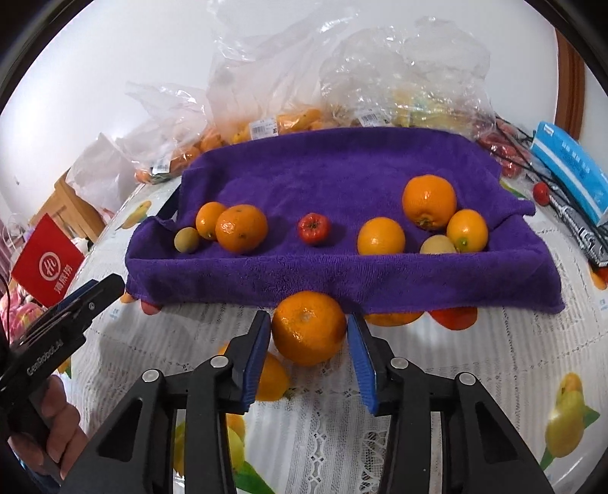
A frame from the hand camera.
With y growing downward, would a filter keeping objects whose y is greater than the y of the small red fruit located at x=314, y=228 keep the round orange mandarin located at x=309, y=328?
yes
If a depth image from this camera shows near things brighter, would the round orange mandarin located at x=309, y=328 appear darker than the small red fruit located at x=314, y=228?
no
